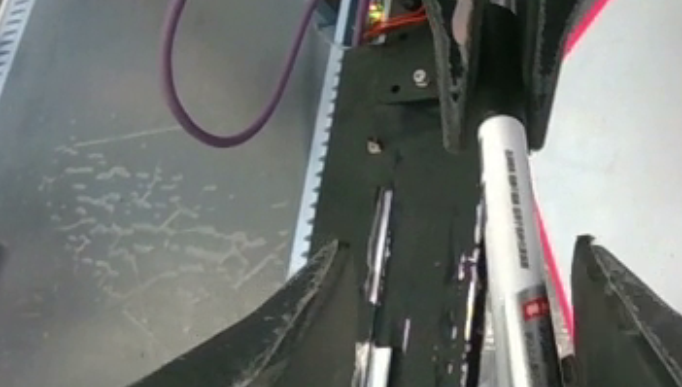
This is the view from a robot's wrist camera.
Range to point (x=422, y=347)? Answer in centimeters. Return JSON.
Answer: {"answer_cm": 47.3}
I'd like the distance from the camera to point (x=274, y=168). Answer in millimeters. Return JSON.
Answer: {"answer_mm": 581}
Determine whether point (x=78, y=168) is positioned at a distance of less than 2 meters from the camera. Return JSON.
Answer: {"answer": true}
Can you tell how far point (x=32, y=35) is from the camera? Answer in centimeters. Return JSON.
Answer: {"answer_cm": 79.0}
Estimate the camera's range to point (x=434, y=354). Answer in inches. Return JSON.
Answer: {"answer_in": 18.4}
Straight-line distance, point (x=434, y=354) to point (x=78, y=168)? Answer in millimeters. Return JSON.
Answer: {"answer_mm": 349}
